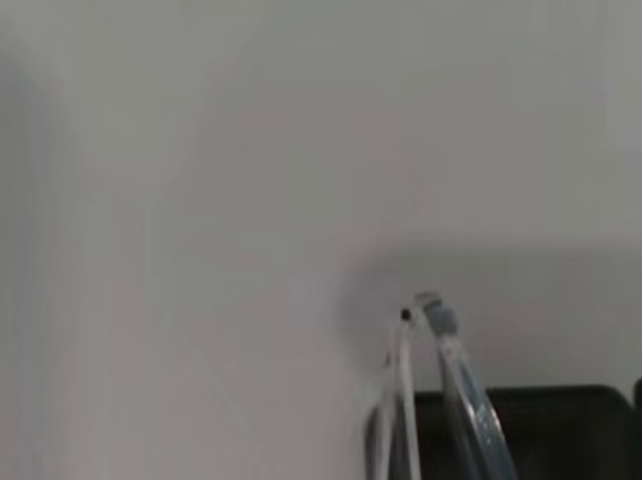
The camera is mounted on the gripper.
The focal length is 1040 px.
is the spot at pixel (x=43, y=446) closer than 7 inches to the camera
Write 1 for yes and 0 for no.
0

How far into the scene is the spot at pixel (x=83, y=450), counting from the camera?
The depth is 24.2 centimetres.

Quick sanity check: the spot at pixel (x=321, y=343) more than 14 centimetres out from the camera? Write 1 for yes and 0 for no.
1

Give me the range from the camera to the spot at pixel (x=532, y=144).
Estimated at 28.8 centimetres.

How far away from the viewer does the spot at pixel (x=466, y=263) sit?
It's 27.3 centimetres away.

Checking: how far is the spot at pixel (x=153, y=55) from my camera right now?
Approximately 26.9 centimetres.

